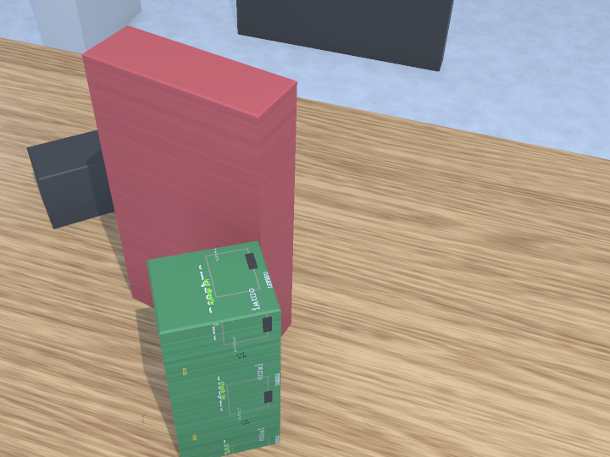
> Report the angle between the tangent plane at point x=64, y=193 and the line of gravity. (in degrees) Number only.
0
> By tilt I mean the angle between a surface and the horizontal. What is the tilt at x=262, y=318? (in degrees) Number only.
89
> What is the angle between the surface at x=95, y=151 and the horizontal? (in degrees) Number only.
0
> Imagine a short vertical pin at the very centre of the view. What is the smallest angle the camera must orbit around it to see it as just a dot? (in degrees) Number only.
46
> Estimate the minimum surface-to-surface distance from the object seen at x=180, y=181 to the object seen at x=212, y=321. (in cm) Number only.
1
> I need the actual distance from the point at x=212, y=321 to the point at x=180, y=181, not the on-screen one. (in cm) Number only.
8
